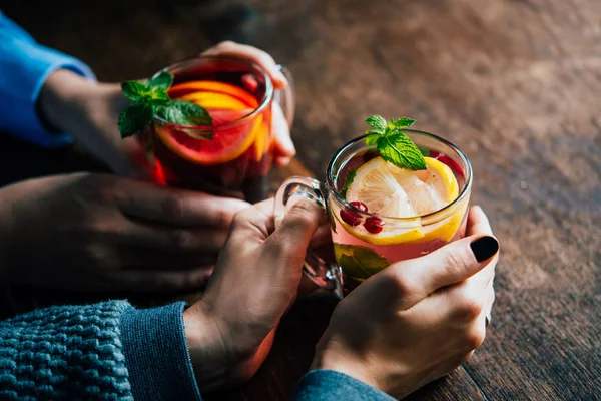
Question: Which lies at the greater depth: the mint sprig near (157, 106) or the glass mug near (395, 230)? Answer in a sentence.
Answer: That would be the mint sprig.

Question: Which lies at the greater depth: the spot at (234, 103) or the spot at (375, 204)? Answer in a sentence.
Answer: That would be the spot at (234, 103).

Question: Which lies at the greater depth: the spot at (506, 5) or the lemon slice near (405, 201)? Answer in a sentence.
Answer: That would be the spot at (506, 5).

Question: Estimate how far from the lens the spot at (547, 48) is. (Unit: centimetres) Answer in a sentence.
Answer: I'd say 79.5 cm.

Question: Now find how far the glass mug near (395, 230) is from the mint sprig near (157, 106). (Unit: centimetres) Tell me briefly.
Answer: approx 17.9 cm

